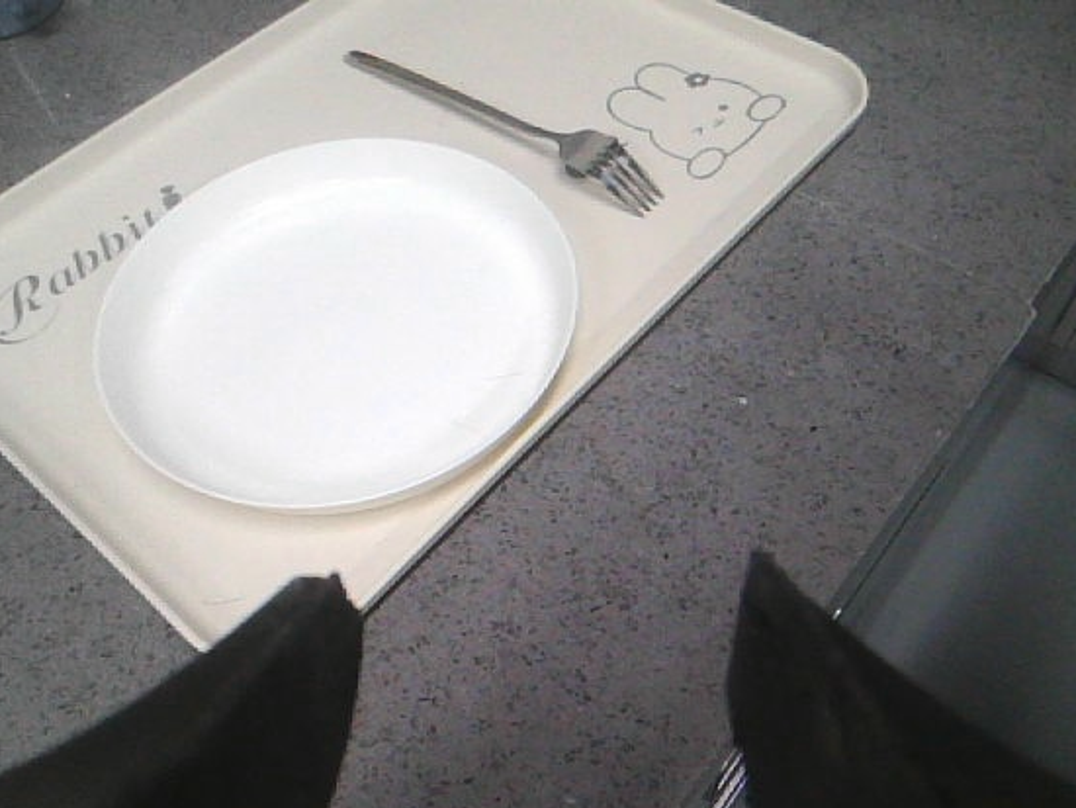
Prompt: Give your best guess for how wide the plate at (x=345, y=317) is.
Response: 184 mm

